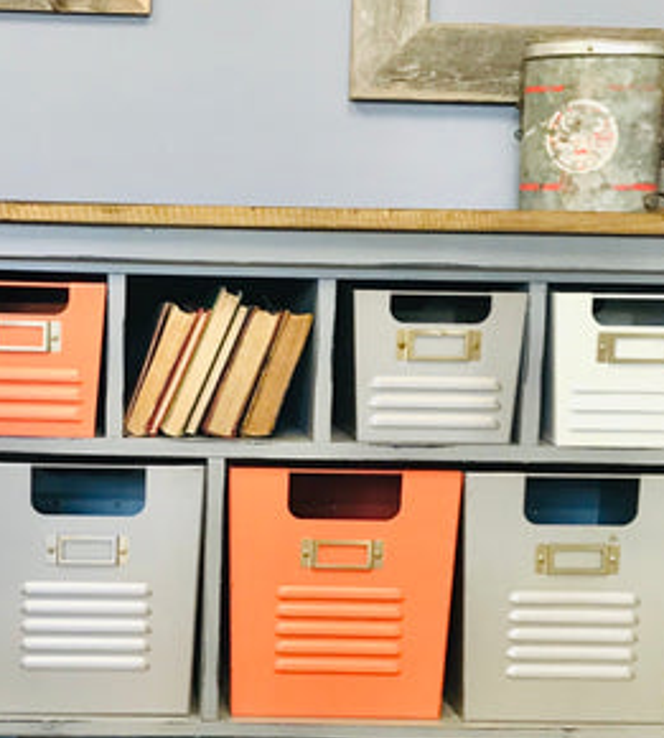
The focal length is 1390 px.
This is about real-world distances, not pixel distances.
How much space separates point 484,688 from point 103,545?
0.50 metres

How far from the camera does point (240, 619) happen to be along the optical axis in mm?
1679

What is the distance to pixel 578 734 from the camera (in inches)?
69.0

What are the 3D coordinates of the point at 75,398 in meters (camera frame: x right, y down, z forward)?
(-0.30, 0.03, 1.61)

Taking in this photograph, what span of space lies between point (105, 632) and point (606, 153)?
89 cm

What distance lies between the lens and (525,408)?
5.59ft

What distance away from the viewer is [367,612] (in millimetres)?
1699

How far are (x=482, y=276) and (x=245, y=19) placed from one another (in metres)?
0.58

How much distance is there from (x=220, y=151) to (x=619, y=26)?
600mm

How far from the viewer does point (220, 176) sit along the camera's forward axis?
78.7 inches

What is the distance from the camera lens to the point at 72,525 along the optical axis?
5.31ft

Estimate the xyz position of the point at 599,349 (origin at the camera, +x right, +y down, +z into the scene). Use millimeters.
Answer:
(312, -23, 1707)

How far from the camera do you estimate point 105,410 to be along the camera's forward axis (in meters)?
1.62

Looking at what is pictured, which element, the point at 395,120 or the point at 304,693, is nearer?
the point at 304,693

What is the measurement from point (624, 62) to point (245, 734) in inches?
38.8

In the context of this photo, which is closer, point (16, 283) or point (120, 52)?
point (16, 283)

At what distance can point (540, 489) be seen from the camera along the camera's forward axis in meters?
2.07

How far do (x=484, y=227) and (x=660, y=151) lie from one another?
1.24ft

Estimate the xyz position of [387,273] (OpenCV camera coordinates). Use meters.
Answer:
(0.06, -0.11, 1.66)

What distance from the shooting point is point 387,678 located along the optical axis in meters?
1.72
